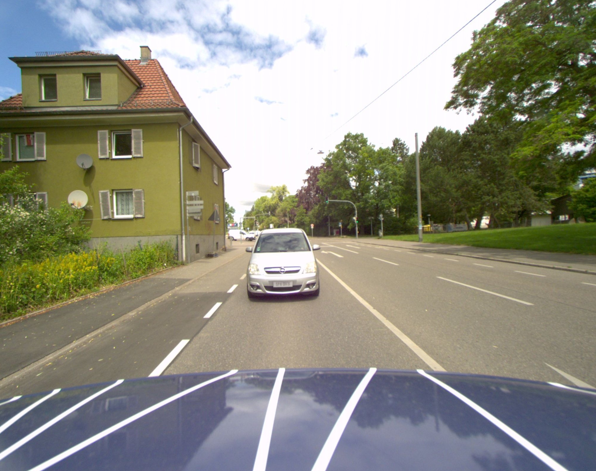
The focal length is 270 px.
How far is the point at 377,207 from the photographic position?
5094 centimetres

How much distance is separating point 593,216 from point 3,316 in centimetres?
3863

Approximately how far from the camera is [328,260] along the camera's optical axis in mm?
13942

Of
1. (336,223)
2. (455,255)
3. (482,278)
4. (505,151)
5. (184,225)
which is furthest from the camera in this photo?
(336,223)

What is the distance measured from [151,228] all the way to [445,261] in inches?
545

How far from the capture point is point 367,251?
1940cm

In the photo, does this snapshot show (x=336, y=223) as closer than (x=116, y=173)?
No

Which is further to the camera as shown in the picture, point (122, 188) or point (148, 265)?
point (122, 188)

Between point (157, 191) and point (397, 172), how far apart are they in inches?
1564

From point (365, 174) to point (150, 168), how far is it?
42229mm

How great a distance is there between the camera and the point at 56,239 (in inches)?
319

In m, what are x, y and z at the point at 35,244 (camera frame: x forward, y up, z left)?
(7.32, -0.25, 7.56)

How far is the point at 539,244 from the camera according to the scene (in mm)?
15986

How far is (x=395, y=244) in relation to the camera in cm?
2556

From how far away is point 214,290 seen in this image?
7788 millimetres

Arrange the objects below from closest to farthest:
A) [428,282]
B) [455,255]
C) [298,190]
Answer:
[428,282]
[455,255]
[298,190]

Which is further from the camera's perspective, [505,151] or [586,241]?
[505,151]

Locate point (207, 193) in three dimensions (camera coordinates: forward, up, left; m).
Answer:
(16.44, 2.62, 5.66)

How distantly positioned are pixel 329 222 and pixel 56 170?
46526mm

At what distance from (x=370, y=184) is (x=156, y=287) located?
1607 inches

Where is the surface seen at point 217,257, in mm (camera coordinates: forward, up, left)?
(16158, -1349, 4943)

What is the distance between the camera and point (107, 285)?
7347 mm

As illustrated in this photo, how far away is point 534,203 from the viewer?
3914 cm
